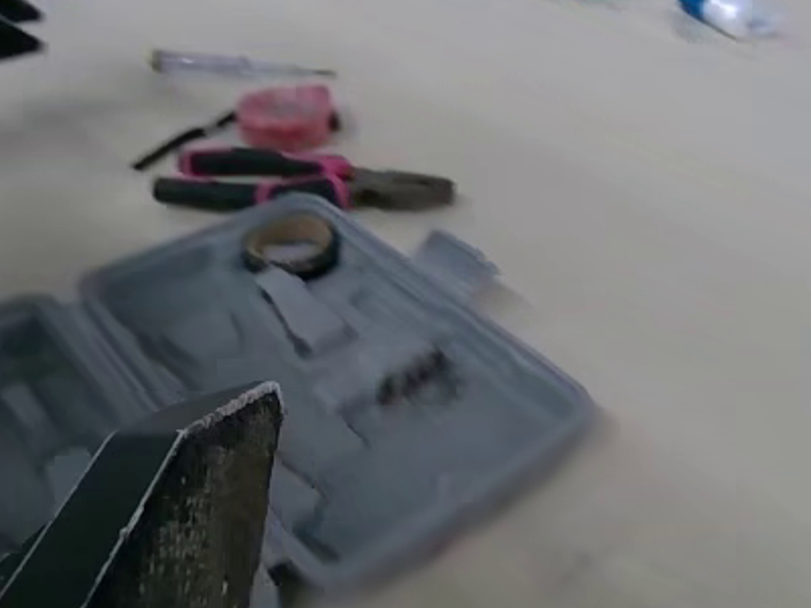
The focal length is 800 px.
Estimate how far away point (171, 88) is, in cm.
52.5
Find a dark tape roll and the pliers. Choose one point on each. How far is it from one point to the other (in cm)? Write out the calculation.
Dark tape roll: at (307, 232), depth ≈ 37.5 cm
Pliers: at (329, 177), depth ≈ 40.9 cm
Gap in the image plane ≈ 3.4 cm
Depth gap = 40.9 − 37.5 = 3.4 cm
Total distance = √(gap in the image plane² + depth gap²) = √(3.4² + 3.4²) = 4.8 cm
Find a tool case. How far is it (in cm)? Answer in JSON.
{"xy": [424, 414], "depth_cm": 28.6}
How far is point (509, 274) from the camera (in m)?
0.368
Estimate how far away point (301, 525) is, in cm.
23.9
